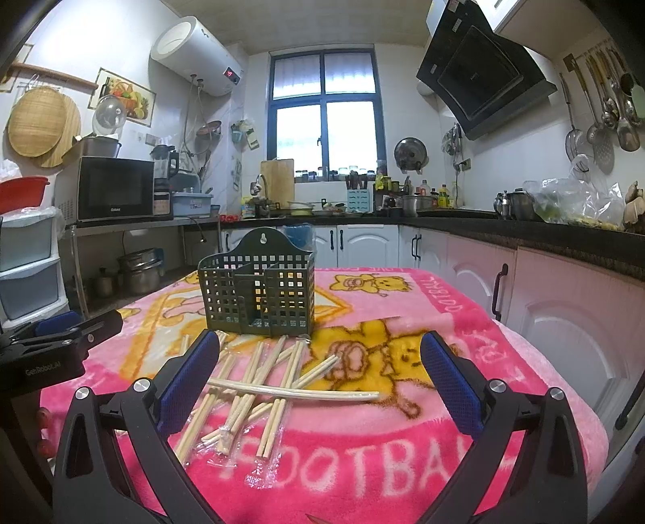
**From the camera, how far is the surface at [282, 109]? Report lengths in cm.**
218.3cm

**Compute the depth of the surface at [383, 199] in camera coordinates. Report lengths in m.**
1.963m

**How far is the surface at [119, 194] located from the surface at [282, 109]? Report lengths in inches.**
78.4in

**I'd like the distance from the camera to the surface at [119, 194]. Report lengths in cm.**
75.2cm

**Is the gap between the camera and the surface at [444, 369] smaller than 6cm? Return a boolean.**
False

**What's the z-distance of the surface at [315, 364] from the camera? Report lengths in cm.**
29.3cm

